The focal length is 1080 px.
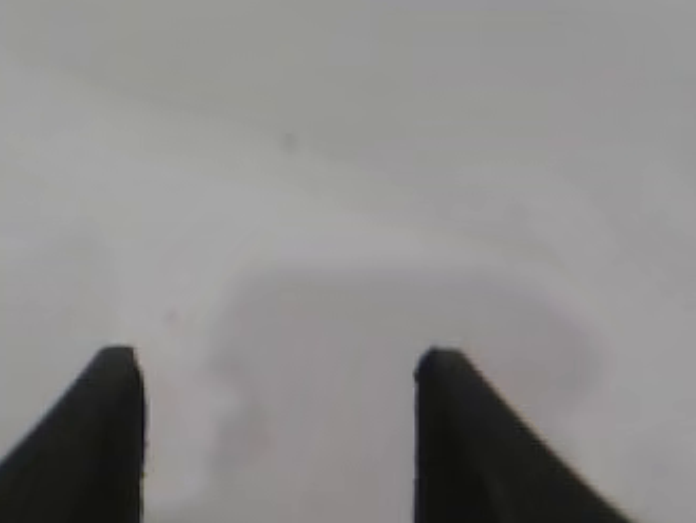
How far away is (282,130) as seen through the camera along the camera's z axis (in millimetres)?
265

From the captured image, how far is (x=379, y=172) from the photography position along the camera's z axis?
0.857 feet

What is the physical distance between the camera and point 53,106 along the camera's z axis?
0.885 ft

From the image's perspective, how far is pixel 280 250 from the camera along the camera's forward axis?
25.9 centimetres

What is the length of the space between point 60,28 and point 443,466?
0.20 metres

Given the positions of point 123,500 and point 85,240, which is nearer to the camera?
point 123,500

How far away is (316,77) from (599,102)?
0.225 ft

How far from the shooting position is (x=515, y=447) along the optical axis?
0.10 metres

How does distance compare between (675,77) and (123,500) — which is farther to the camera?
(675,77)

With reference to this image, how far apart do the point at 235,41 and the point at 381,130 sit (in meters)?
0.04

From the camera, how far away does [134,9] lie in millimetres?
274

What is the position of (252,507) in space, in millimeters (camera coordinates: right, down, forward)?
(-21, 54, 248)

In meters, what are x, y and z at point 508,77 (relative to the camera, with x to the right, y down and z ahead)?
(0.039, -0.045, 0.264)

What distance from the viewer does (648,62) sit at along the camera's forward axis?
26.2 cm

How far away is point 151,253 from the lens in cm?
26.1

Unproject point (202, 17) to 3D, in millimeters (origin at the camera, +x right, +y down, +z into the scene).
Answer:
(-37, -62, 272)

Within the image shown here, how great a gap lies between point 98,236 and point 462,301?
0.291 feet

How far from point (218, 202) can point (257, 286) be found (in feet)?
0.08

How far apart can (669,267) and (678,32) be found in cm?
5.8

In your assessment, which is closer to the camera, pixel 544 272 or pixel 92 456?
pixel 92 456

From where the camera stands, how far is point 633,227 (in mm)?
255
